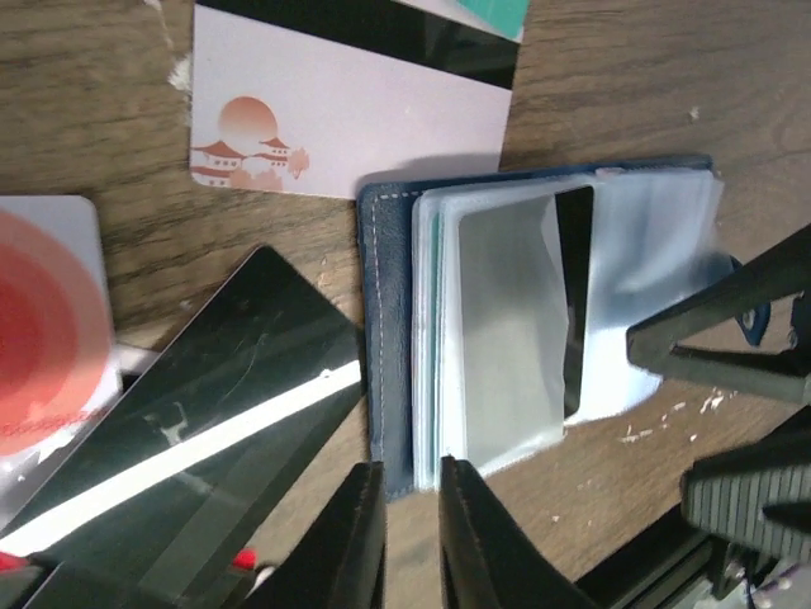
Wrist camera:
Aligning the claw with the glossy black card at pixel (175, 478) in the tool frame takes 2.4 in left and 0.8 in down.
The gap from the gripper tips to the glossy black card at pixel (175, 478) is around 2.7 in.
